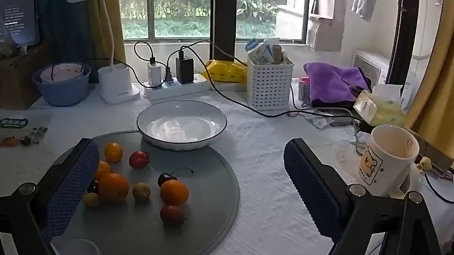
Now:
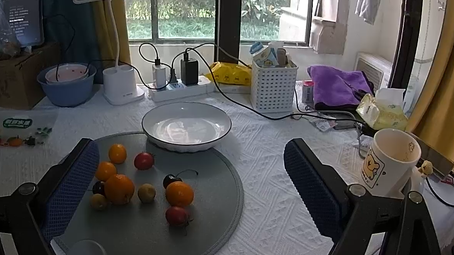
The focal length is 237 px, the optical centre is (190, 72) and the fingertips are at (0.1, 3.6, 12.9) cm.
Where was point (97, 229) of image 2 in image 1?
[92, 228]
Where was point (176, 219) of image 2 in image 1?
[170, 218]
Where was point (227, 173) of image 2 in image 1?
[223, 171]
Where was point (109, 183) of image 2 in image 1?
[103, 182]
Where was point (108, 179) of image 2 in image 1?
[102, 178]
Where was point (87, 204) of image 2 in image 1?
[82, 203]
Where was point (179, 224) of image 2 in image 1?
[173, 223]
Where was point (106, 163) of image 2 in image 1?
[101, 162]
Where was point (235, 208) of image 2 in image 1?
[230, 206]
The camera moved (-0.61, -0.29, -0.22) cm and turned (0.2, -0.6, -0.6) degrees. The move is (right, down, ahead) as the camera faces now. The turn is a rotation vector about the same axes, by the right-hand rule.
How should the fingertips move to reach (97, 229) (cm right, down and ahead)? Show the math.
Same point in image 1: (92, 228)
Lens distortion: too large to triangulate
Depth ≈ 24.4 cm
Right of the camera ≈ -12.2 cm
Down from the camera ≈ 20.8 cm
Offset = (right, down, depth) − fingertips = (-12.2, 20.8, 24.4) − (0.1, 3.6, 12.9) = (-12.3, 17.2, 11.5) cm
If I closed now, would that point be between the fingertips? no
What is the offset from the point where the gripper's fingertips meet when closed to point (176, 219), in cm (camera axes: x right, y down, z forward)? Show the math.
Same point in image 1: (170, 218)
Lens distortion: too large to triangulate
Depth ≈ 25.2 cm
Right of the camera ≈ -1.7 cm
Down from the camera ≈ 18.3 cm
Offset = (right, down, depth) − fingertips = (-1.7, 18.3, 25.2) − (0.1, 3.6, 12.9) = (-1.8, 14.7, 12.3) cm
If I closed now, would that point be between the fingertips? no
